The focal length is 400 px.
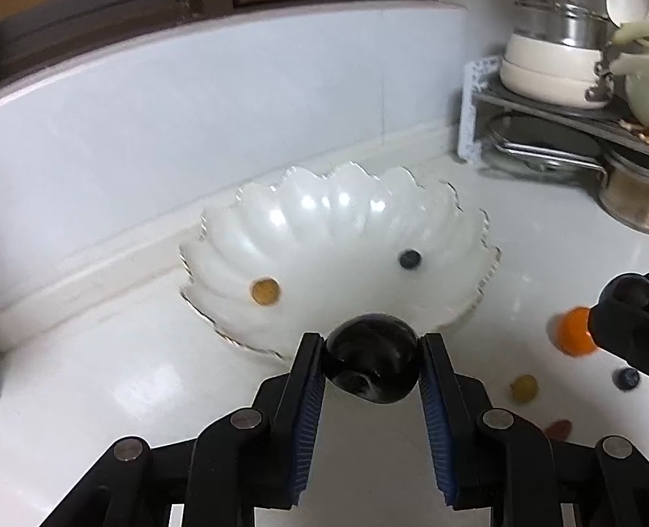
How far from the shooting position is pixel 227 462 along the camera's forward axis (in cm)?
6.9

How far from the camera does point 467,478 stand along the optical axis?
2.61 inches

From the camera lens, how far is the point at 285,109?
44.5 centimetres

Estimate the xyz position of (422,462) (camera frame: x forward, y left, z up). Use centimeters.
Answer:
(24.7, -6.4, -13.9)

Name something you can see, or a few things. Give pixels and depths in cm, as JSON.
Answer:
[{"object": "white bowl", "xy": [337, 217], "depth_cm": 45.4}, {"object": "counter", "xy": [168, 386], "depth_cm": 31.7}]

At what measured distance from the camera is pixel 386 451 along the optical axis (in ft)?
0.85

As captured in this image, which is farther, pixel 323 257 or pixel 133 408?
pixel 323 257

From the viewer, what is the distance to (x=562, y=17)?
1.214 feet

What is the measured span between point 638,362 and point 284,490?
0.358 ft

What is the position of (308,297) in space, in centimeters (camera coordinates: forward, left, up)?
(38.3, 1.6, -3.2)

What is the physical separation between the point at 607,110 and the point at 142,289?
0.63 m

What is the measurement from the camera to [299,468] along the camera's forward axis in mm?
77

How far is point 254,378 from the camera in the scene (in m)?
0.32

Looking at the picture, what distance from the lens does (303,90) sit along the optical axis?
44.4 centimetres

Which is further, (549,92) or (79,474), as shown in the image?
(549,92)

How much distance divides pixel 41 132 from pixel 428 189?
1.330ft

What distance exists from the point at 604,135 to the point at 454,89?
270 mm
